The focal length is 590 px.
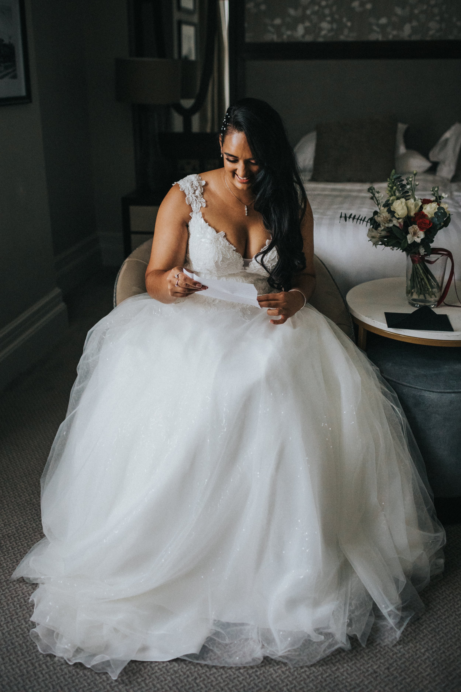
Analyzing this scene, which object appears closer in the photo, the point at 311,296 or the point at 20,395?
the point at 311,296

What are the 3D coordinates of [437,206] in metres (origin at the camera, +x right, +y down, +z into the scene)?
(0.71, -0.48, 2.04)

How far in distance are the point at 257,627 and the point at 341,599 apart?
0.23m

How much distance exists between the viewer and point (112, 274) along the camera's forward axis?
185 inches

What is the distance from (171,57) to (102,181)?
1068mm

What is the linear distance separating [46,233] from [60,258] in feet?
2.81

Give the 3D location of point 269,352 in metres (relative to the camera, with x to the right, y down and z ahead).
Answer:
(0.10, 0.02, 1.61)

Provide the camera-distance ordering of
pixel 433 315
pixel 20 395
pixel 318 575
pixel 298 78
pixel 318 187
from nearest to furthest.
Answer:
pixel 318 575 → pixel 433 315 → pixel 20 395 → pixel 318 187 → pixel 298 78

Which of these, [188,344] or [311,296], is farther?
[311,296]

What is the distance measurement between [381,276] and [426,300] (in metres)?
0.53

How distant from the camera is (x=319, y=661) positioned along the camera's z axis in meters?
1.48

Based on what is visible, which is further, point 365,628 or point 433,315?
point 433,315

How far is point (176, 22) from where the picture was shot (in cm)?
439

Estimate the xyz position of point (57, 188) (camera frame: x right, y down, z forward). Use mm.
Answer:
(-1200, -1095, 4129)

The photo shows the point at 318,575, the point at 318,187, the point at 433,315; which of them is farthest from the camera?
the point at 318,187

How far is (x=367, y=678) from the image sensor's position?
1.44 meters

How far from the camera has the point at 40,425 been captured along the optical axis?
102 inches

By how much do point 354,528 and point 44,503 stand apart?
947 millimetres

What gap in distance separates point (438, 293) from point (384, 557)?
102cm

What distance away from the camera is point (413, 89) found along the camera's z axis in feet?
14.1

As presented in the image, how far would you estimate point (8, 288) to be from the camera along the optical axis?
2965mm

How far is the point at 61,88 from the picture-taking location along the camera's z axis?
4082 mm

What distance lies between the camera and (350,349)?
1.83m
